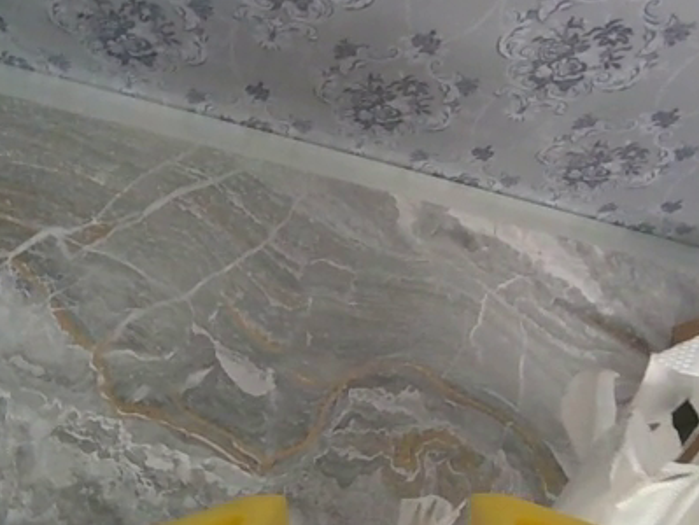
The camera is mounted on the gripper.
Question: Let me know the depth of pixel [56, 333].
A. 27.7 cm B. 13.0 cm C. 2.8 cm D. 6.1 cm
Answer: A. 27.7 cm

Question: distance camera pixel [156, 280]
A. 29.6 cm B. 20.7 cm
Answer: A. 29.6 cm

Question: If you stretched a string from pixel [156, 280] straight to pixel [528, 2], how long would it be?
A. 18.6 cm B. 9.3 cm
Answer: A. 18.6 cm

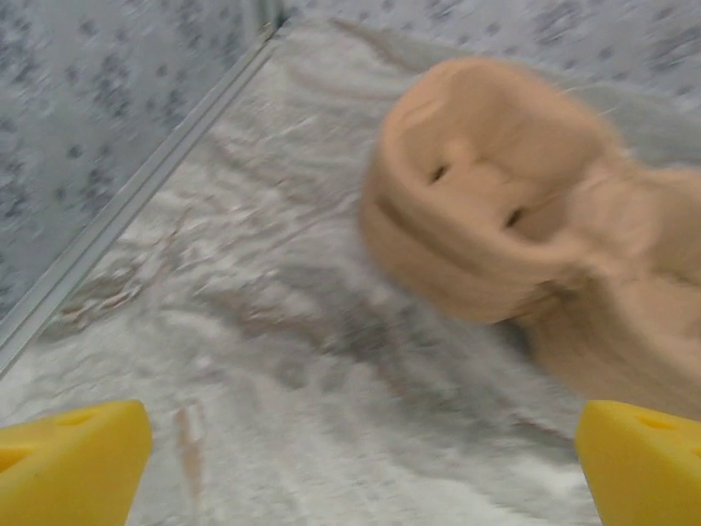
Question: Let me know the depth of pixel [472, 382].
A. 24.8 cm B. 49.6 cm
Answer: A. 24.8 cm

Question: distance camera pixel [426, 104]
A. 19.6 cm B. 9.3 cm
Answer: A. 19.6 cm

Question: If you stretched a string from pixel [135, 249] straight to pixel [426, 104], how long would it be?
A. 42.6 cm B. 21.2 cm
Answer: B. 21.2 cm

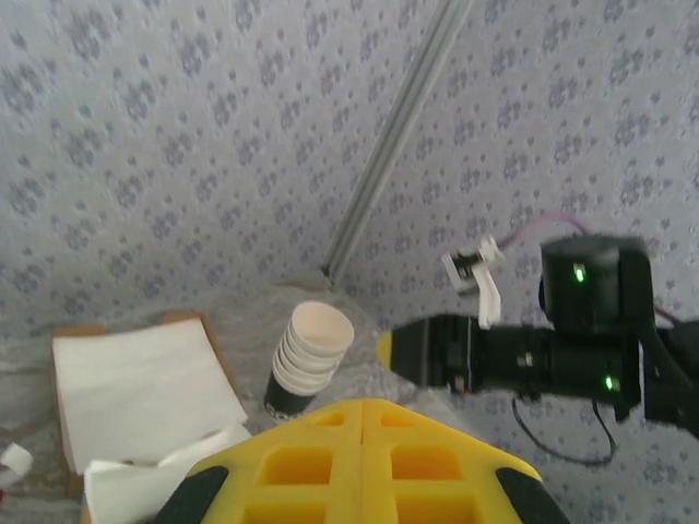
Question: Let me know the depth of pixel [199, 396].
A. 109.2 cm B. 58.6 cm
Answer: B. 58.6 cm

Question: distance camera pixel [110, 107]
A. 49.8 cm B. 177.9 cm C. 26.4 cm D. 94.2 cm
Answer: A. 49.8 cm

Question: If you stretched a string from pixel [110, 107] straight to pixel [101, 392], how long would it be?
A. 142.7 cm B. 71.0 cm C. 35.3 cm
Answer: C. 35.3 cm

